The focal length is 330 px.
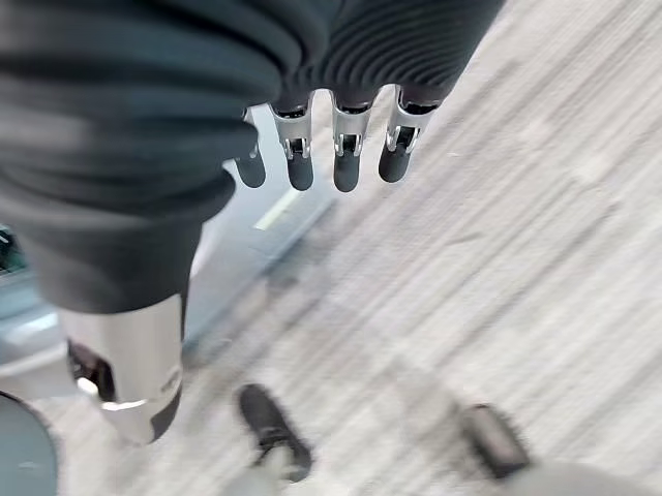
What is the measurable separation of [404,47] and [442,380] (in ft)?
1.759

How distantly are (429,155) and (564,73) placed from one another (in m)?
0.254

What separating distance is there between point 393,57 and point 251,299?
0.561 meters

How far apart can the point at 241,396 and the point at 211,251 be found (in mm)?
296

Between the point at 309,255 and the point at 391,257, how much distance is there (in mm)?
147

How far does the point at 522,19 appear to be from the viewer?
1.901 feet

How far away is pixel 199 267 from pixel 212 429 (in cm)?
33.9

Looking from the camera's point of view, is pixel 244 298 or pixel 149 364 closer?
pixel 149 364

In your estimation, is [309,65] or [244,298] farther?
[244,298]

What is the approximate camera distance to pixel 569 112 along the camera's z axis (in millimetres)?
536

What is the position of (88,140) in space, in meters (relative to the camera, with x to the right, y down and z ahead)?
(-0.029, -0.016, 0.041)

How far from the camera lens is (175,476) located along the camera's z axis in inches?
23.11

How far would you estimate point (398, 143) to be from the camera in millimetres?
150

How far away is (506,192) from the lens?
21.16 inches

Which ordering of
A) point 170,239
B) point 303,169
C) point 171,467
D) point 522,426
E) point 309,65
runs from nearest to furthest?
point 170,239 → point 309,65 → point 303,169 → point 522,426 → point 171,467

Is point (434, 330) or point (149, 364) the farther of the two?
point (434, 330)

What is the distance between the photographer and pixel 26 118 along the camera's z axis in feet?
0.126

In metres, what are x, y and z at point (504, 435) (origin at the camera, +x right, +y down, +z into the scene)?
(0.281, 0.256, 0.487)

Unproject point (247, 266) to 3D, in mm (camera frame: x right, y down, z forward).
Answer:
(-107, 4, 514)

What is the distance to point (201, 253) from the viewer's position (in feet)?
1.309

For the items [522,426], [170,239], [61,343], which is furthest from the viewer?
[522,426]

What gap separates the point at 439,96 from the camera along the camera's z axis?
0.102 m

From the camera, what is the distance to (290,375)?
572mm
